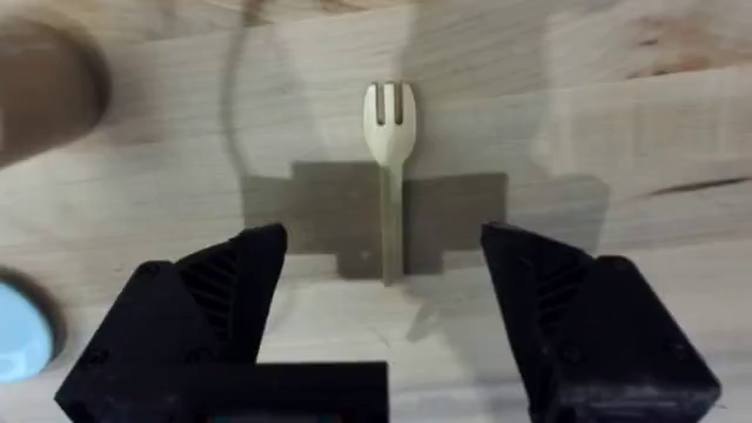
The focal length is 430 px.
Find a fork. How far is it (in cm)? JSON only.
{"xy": [389, 153], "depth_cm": 21.0}
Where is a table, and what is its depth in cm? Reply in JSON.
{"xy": [611, 129], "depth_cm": 20.8}
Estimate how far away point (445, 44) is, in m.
0.196
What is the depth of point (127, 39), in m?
0.198
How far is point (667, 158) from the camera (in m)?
0.213
